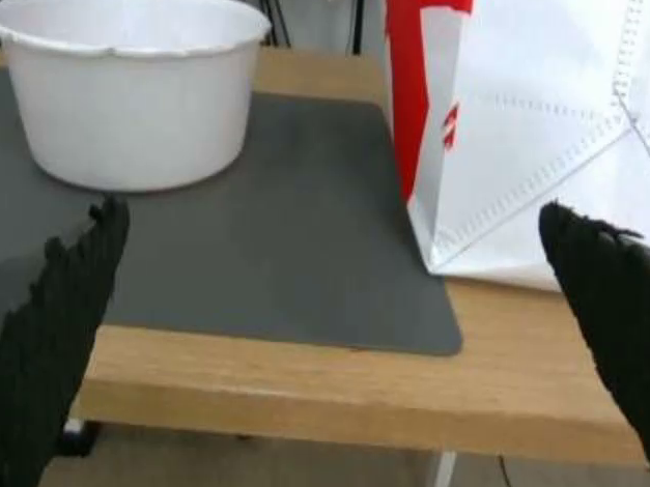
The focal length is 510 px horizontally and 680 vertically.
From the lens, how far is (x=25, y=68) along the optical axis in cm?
34.6

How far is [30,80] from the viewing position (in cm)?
34.9

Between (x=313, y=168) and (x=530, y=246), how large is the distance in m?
0.211

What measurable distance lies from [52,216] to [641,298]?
0.376 meters

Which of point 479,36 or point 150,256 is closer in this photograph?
point 479,36

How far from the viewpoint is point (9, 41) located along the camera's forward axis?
13.43 inches

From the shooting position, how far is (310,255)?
356 millimetres

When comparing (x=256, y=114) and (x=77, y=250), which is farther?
(x=256, y=114)

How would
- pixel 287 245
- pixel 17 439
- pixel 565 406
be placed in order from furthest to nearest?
pixel 287 245
pixel 565 406
pixel 17 439

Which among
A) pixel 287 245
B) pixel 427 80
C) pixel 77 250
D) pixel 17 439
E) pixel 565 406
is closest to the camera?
pixel 17 439

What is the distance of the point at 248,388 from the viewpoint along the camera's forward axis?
25.4 centimetres

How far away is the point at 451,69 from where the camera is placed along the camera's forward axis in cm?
30.2

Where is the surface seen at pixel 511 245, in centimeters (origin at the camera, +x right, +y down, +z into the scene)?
(11.7, 0.0, 32.3)

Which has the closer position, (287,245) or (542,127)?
(542,127)

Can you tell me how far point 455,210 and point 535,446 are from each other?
113 mm

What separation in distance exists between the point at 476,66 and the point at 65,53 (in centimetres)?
26.4

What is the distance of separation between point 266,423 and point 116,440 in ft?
3.974

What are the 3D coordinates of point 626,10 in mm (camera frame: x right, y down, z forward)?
(164, -95, 277)

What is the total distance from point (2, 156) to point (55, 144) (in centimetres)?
10.2

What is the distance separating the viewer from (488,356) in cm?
29.0

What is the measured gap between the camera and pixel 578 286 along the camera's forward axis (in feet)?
0.375

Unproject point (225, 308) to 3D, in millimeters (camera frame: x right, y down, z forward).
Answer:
(-61, 29, 303)

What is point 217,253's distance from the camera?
348 millimetres
